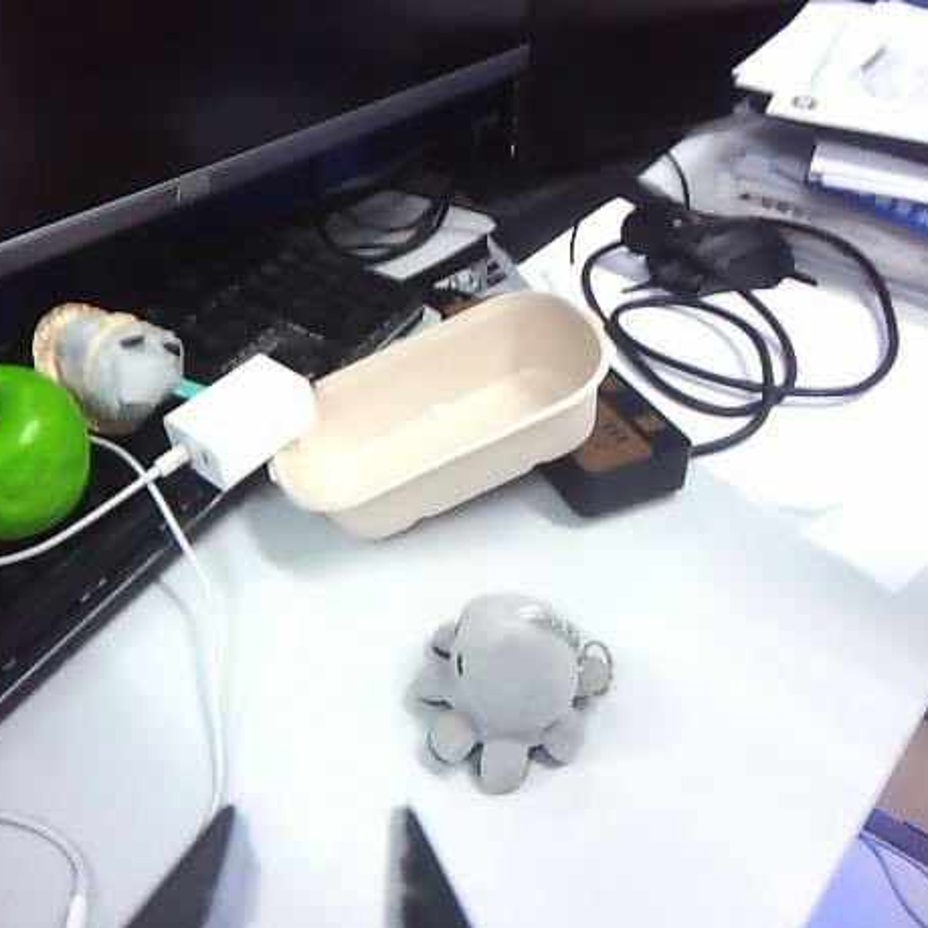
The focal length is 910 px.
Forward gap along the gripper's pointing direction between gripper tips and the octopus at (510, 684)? 22.6 centimetres.
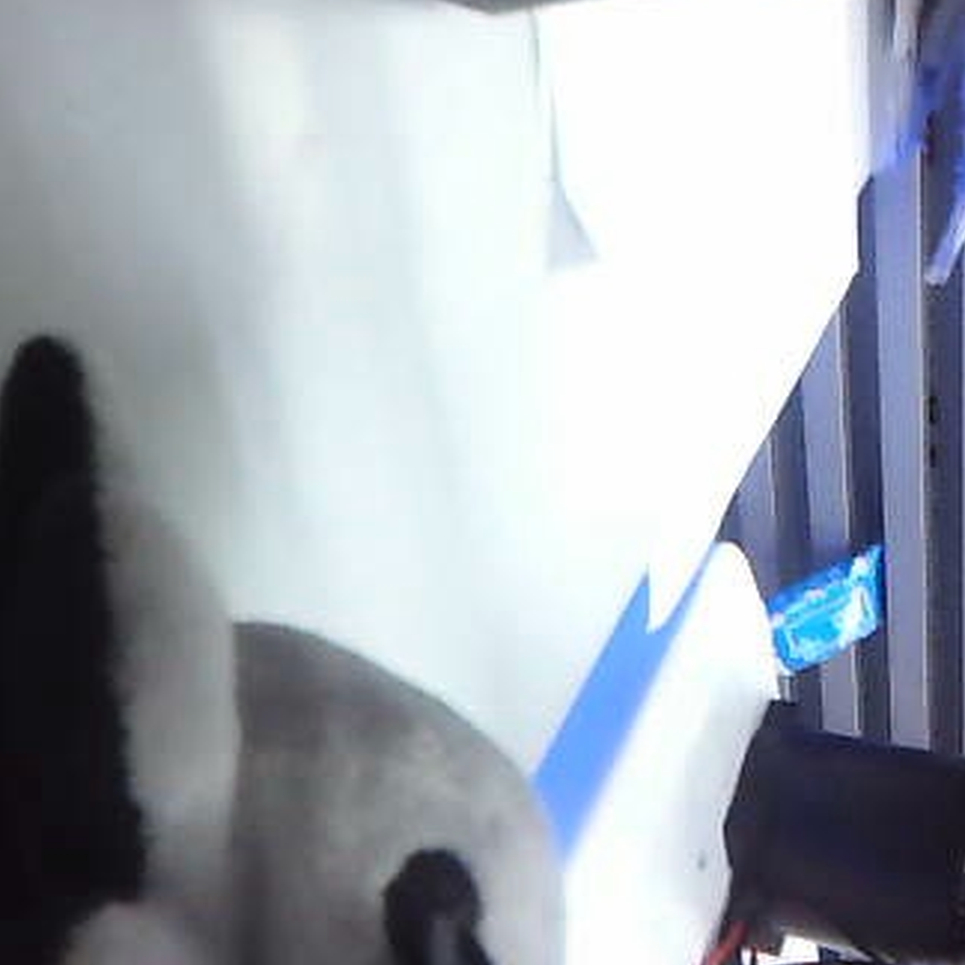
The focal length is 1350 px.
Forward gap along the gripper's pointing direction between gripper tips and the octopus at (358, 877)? 1.2 centimetres.
